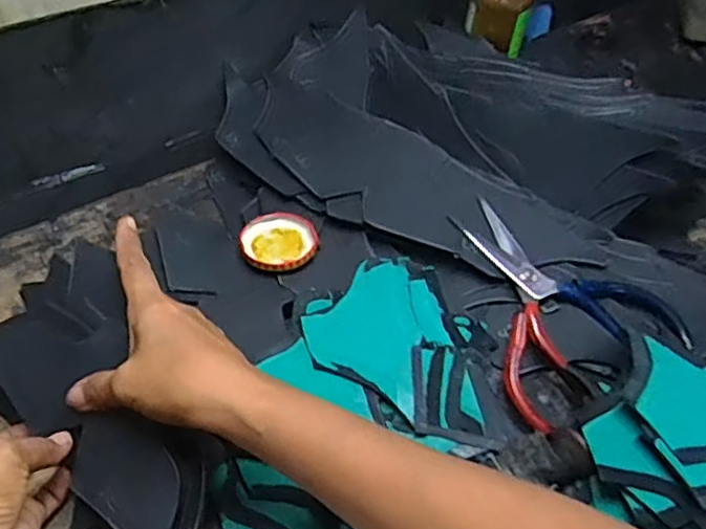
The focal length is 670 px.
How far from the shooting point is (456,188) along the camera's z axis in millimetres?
546

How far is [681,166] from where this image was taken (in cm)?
51.9

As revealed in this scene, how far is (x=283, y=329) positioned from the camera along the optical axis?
18.62 inches

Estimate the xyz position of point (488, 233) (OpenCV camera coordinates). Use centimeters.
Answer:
(9.6, -2.0, 52.4)

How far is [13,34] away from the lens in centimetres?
50.7

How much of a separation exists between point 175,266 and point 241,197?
11.6cm

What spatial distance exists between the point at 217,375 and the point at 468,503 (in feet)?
0.433

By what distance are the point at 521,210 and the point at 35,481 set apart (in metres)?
0.405

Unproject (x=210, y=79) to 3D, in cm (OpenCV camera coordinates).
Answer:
(-14.0, -17.1, 63.1)

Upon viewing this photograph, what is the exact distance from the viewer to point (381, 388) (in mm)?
438

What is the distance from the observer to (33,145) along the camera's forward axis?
0.570m

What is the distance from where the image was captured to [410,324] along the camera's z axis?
0.475 metres

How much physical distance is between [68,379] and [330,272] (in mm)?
215

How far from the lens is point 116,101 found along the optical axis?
588mm

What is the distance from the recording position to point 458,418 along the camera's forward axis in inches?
17.41

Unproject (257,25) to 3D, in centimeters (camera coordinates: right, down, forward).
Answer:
(-9.6, -22.2, 64.5)
